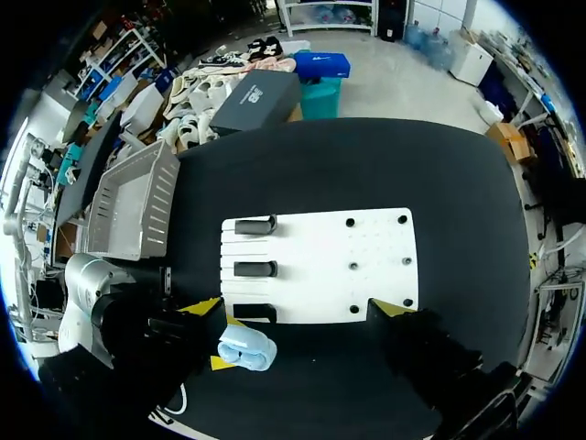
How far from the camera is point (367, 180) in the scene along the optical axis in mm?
285

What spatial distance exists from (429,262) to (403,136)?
232 millimetres

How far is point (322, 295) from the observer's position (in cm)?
25.4

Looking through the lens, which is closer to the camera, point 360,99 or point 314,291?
point 314,291

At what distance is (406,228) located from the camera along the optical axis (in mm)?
253

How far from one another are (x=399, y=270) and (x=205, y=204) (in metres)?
0.34

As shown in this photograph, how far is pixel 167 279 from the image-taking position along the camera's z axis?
168mm

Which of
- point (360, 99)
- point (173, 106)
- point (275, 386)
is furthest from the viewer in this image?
point (360, 99)

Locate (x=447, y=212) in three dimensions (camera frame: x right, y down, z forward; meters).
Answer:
(0.252, -0.030, 0.252)

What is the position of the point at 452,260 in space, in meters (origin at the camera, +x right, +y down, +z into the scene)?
(0.252, 0.049, 0.235)

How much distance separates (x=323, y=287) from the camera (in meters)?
0.26

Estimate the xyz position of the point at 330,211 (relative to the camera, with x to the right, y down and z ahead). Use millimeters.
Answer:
(49, -28, 285)

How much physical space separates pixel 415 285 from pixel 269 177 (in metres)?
0.29

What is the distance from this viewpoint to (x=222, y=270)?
285mm

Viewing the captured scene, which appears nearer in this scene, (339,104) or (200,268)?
(200,268)

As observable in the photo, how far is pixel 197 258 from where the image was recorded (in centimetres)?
30.6

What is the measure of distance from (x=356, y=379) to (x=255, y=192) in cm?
34.8

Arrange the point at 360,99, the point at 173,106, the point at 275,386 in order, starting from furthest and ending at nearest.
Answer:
the point at 360,99
the point at 173,106
the point at 275,386

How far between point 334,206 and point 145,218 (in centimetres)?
32.4

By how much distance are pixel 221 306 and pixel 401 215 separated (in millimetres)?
253

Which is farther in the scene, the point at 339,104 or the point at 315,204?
the point at 339,104

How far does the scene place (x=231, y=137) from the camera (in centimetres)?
35.2

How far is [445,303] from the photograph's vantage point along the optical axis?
0.22m
